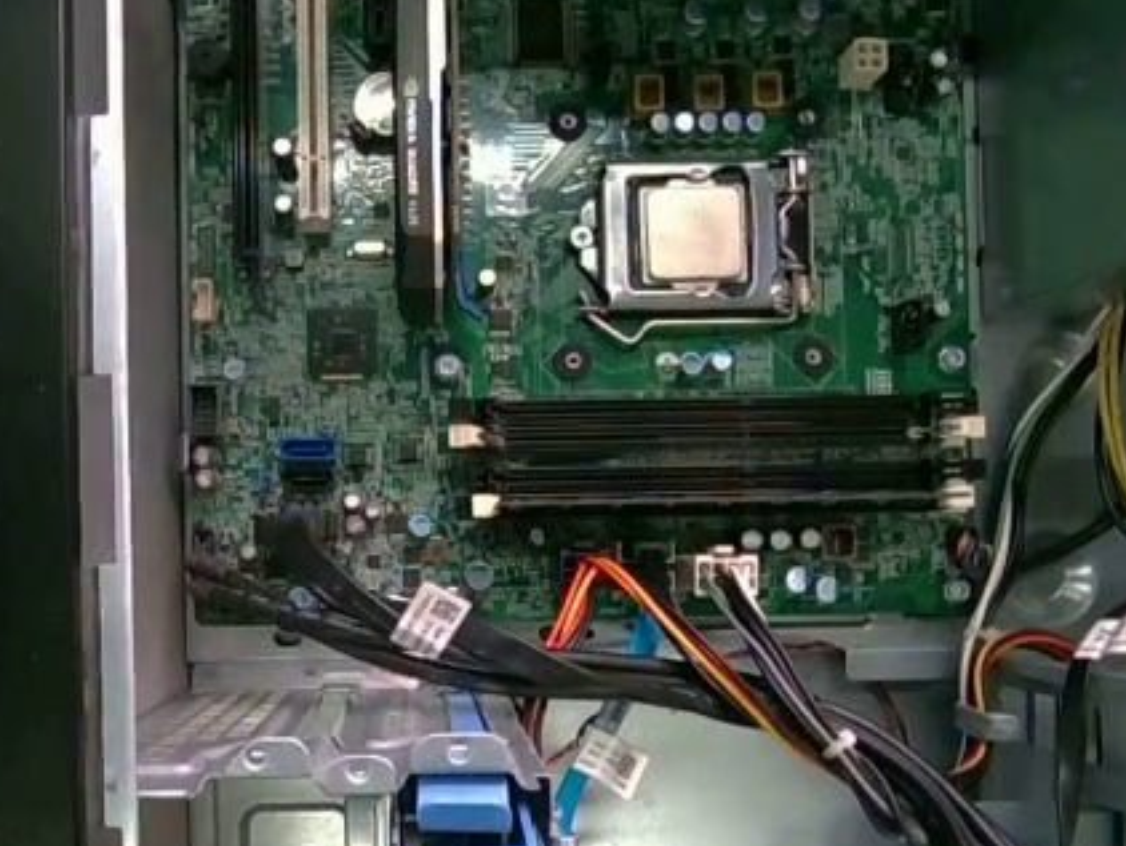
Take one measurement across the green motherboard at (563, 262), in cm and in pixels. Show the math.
Physical span ≈ 24.4 cm
Edge pixels: (188, 262), (969, 262)
Span in the image = 969 - 188 = 781 px
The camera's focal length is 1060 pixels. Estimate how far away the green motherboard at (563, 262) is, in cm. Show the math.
Depth = focal length × physical span / span in the image = 1060 × 24.4 / 781 = 33.1 cm
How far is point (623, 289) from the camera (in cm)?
32.3
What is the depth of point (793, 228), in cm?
32.6
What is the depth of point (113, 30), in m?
0.178
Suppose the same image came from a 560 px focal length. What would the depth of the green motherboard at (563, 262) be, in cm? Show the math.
Depth = focal length × physical span / span in the image = 560 × 24.4 / 781 = 17.5 cm
